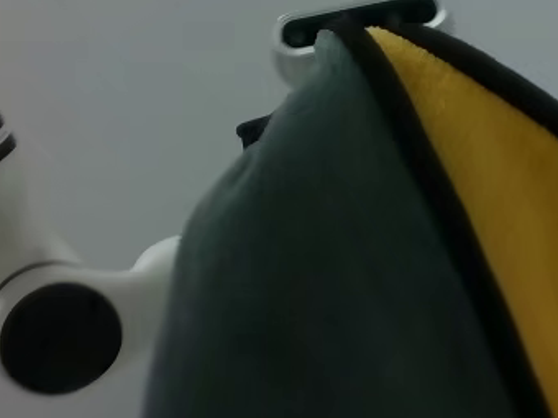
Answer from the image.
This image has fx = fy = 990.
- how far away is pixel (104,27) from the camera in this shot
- roughly 82.0 centimeters
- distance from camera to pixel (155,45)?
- roughly 81.4 centimeters
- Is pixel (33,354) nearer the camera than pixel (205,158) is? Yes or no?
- yes
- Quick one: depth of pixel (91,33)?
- roughly 82.0 centimeters
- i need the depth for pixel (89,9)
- roughly 82.3 centimeters
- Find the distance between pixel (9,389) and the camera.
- roughly 77.5 centimeters
